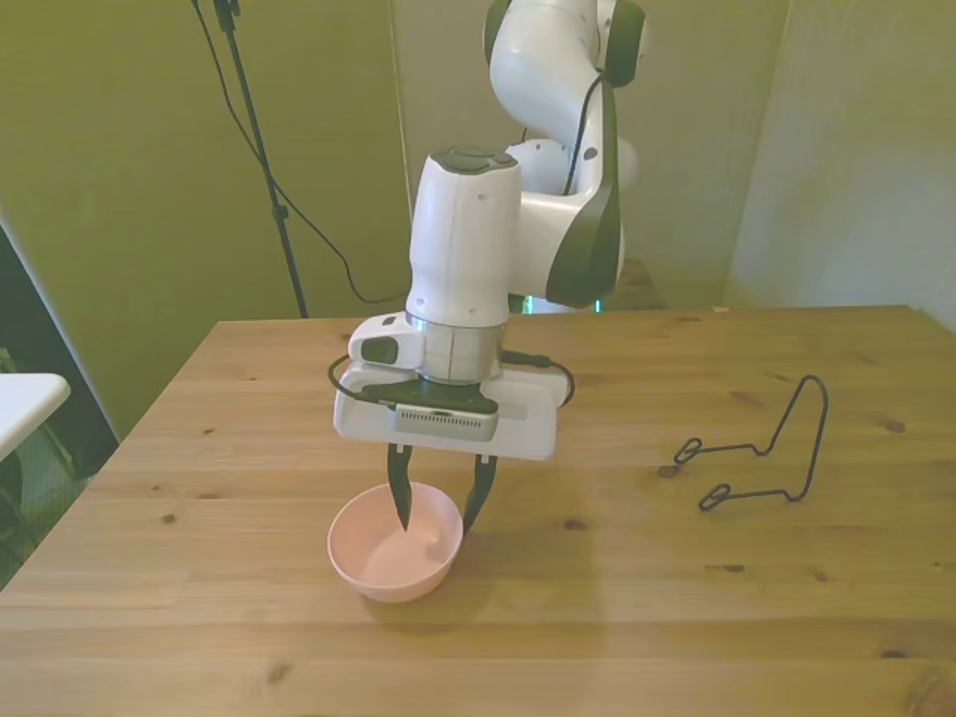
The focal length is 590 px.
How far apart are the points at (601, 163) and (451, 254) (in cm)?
20.2
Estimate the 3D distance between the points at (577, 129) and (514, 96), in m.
0.086
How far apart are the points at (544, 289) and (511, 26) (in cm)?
29.4
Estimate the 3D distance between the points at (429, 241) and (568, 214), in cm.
13.5
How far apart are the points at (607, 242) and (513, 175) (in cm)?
10.7
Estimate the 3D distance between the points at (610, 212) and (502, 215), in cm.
12.0
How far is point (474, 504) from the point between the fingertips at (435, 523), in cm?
5.1
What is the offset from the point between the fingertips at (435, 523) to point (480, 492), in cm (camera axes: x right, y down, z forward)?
4.4, -3.7, -2.8
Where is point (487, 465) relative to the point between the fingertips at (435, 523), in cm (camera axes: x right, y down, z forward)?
5.0, -6.4, -3.9
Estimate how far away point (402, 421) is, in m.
0.522
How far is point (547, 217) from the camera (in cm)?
51.1
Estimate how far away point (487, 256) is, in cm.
44.7
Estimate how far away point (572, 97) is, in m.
0.584
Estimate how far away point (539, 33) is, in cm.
59.8
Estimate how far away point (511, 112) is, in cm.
65.3
